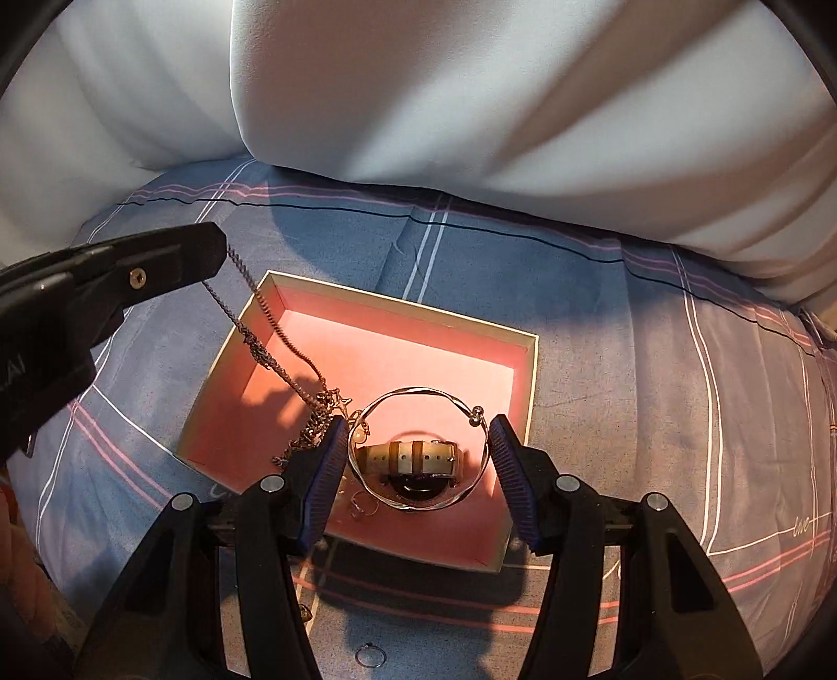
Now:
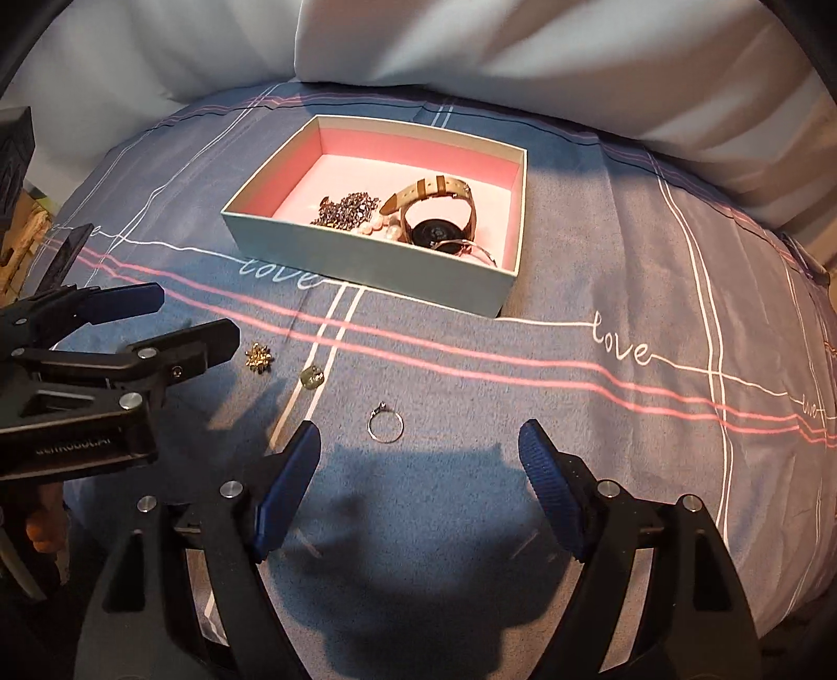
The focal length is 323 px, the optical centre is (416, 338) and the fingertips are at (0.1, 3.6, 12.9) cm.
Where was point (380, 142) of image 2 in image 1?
[353, 311]
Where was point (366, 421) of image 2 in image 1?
[353, 653]
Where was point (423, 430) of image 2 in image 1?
[403, 659]
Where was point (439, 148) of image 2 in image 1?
[427, 327]
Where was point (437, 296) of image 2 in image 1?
[419, 553]
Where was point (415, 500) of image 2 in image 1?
out of view
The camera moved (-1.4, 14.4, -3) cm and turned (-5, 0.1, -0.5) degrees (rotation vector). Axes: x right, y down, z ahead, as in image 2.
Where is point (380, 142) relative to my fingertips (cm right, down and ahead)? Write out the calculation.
In image 1: (353, 311)
Lens distortion: too large to triangulate
Depth: about 26.4 cm
Right of the camera: about -3.4 cm
Down from the camera: about -18.6 cm
Offset = (right, down, depth) - fingertips = (-3.4, -18.6, 26.4) - (0.1, 3.6, 12.9) = (-3.5, -22.2, 13.5) cm
Between the fingers? no
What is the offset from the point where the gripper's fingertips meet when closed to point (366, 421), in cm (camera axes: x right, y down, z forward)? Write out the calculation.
In image 1: (353, 653)
Lens distortion: too large to triangulate
Depth: about 17.5 cm
Right of the camera: about -2.8 cm
Down from the camera: about 4.7 cm
Offset = (right, down, depth) - fingertips = (-2.8, 4.7, 17.5) - (0.1, 3.6, 12.9) = (-2.9, 1.1, 4.6) cm
Between the fingers? no
